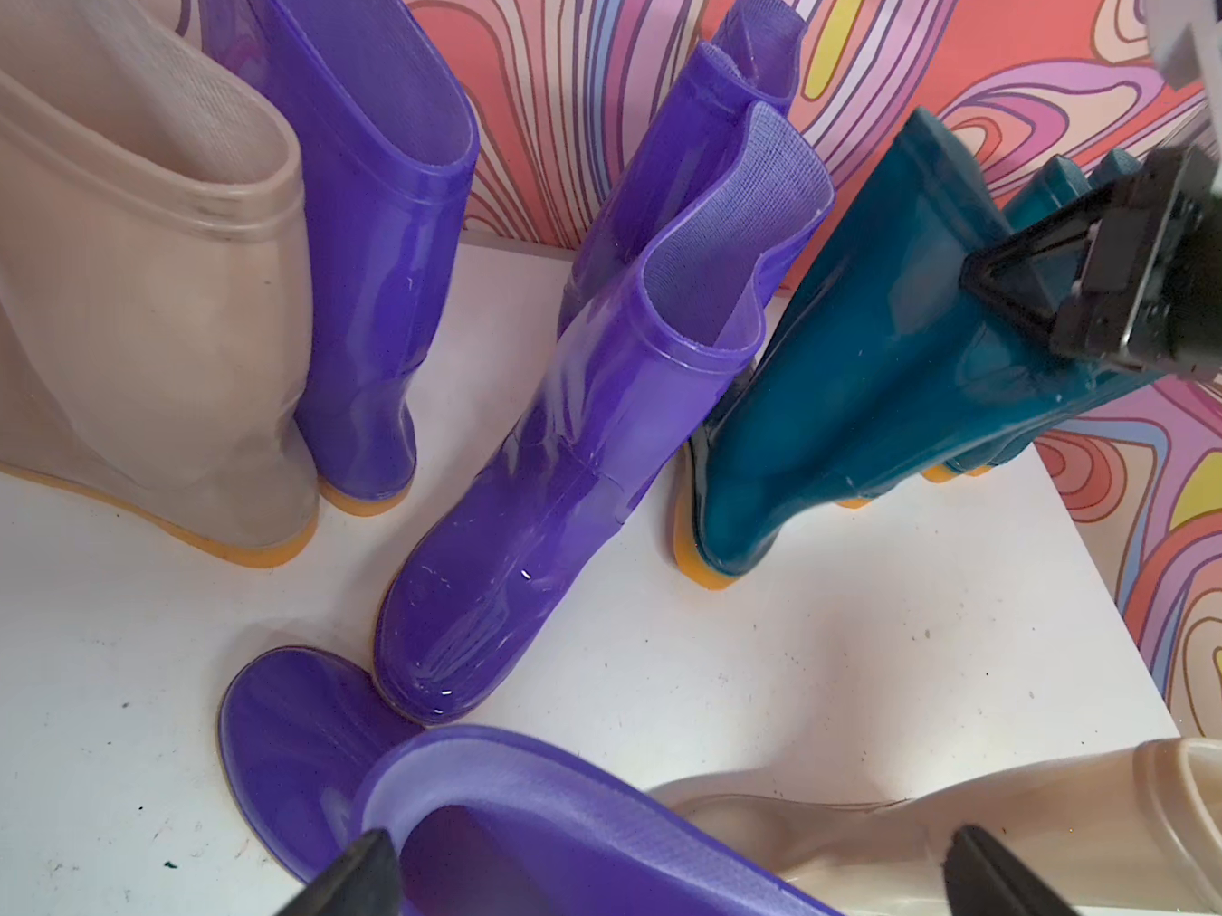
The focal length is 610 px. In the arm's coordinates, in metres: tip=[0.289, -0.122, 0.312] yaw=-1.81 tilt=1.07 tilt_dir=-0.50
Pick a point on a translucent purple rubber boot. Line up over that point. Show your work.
Translucent purple rubber boot: at (334, 52)
Spot straight below the gripper: (435, 902)
Gap right in the image ≈ -0.104 m
Gap up in the image ≈ 0.216 m
Image right, in the arm's axes = (cos(yaw), sin(yaw)) = (cos(-1.81), sin(-1.81)) = (-0.237, -0.972)
Image up, in the arm's axes = (-sin(yaw), cos(yaw)) = (0.972, -0.237)
Move = gap right × image right + gap up × image up = -0.104 × (-0.237, -0.972) + 0.216 × (0.972, -0.237) = (0.235, 0.050) m
New position = tip + move = (0.289, -0.122) + (0.235, 0.050) = (0.524, -0.072) m
Distance to move = √(0.235² + 0.050²) = 0.240 m
Lined up before the move (within 0.02 m)? 0.240 ≥ 0.02, so no
